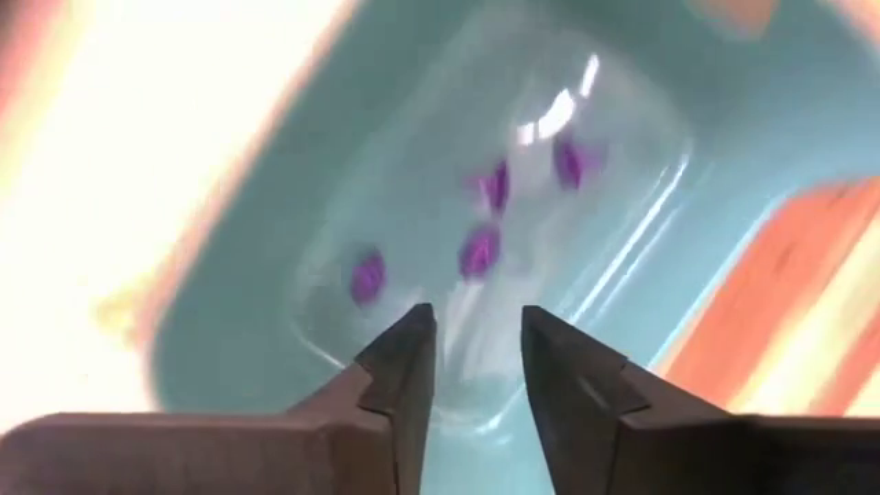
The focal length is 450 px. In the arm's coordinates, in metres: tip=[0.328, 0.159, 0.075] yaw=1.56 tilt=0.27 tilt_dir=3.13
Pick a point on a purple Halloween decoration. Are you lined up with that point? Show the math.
Purple Halloween decoration: pixel (492, 183)
Spot straight below the gripper: (467, 280)
Error right in the picture ≈ 0.011 m
Error up in the picture ≈ 0.041 m
Picture right, in the arm's axes = (cos(yaw), sin(yaw)) = (cos(1.56), sin(1.56)) = (0.011, 1.000)
Picture up, in the arm's axes = (-sin(yaw), cos(yaw)) = (-1.000, 0.011)
Move = error right × picture right + error up × picture up = 0.011 × (0.011, 1.000) + 0.041 × (-1.000, 0.011) = (-0.041, 0.011) m
Goal = tip + move = (0.328, 0.159) + (-0.041, 0.011) = (0.287, 0.170) m
Length of the move = √((-0.041)² + 0.011²) = 0.042 m
Lined up (within 0.02 m)? 0.042 ≥ 0.02, so no
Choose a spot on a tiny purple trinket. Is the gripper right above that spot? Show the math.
Tiny purple trinket: pixel (579, 158)
Spot straight below the gripper: (467, 280)
Error right in the picture ≈ 0.047 m
Error up in the picture ≈ 0.051 m
Picture right, in the arm's axes = (cos(yaw), sin(yaw)) = (cos(1.56), sin(1.56)) = (0.011, 1.000)
Picture up, in the arm's axes = (-sin(yaw), cos(yaw)) = (-1.000, 0.011)
Move = error right × picture right + error up × picture up = 0.047 × (0.011, 1.000) + 0.051 × (-1.000, 0.011) = (-0.050, 0.048) m
Goal = tip + move = (0.328, 0.159) + (-0.050, 0.048) = (0.278, 0.207) m
Length of the move = √((-0.050)² + 0.048²) = 0.069 m
Lined up (within 0.02 m)? 0.069 ≥ 0.02, so no
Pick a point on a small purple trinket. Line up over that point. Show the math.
Small purple trinket: pixel (481, 249)
Spot straight below the gripper: (467, 280)
Error right in the picture ≈ 0.007 m
Error up in the picture ≈ 0.013 m
Picture right, in the arm's axes = (cos(yaw), sin(yaw)) = (cos(1.56), sin(1.56)) = (0.011, 1.000)
Picture up, in the arm's axes = (-sin(yaw), cos(yaw)) = (-1.000, 0.011)
Move = error right × picture right + error up × picture up = 0.007 × (0.011, 1.000) + 0.013 × (-1.000, 0.011) = (-0.013, 0.007) m
Goal = tip + move = (0.328, 0.159) + (-0.013, 0.007) = (0.315, 0.166) m
Length of the move = √((-0.013)² + 0.007²) = 0.015 m
Lined up before the move (within 0.02 m)? 0.015 < 0.02, so yes
